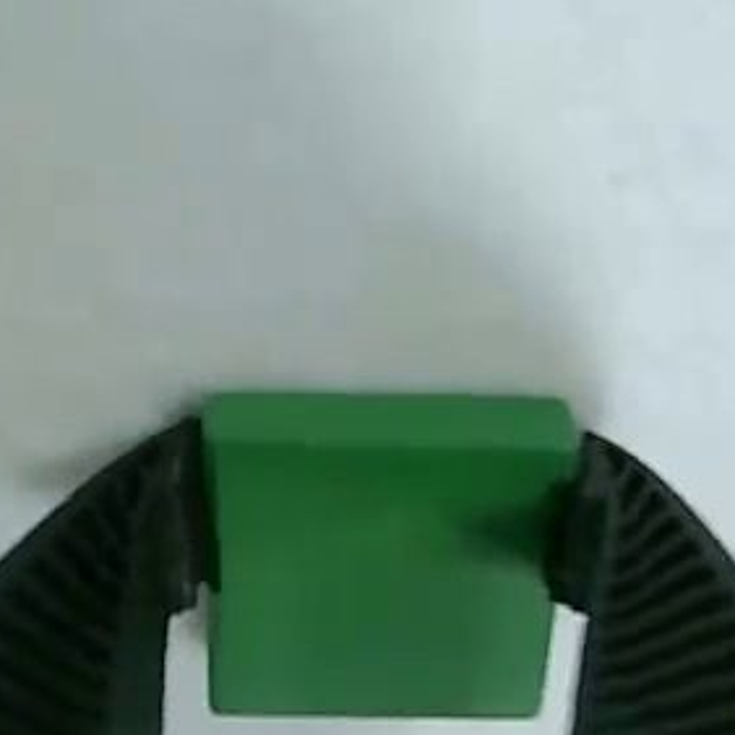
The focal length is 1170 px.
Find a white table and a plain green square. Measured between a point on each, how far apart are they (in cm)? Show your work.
White table: pixel (347, 19), depth ≈ 11.2 cm
Plain green square: pixel (387, 551), depth ≈ 13.1 cm
Difference in the image plane ≈ 5.4 cm
Depth difference = 13.1 - 11.2 = 1.9 cm
Total distance = √(difference in the image plane² + depth difference²) = √(5.4² + 1.9²) = 5.7 cm
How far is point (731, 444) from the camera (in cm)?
13.7
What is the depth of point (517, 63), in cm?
11.5
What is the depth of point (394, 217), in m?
0.121
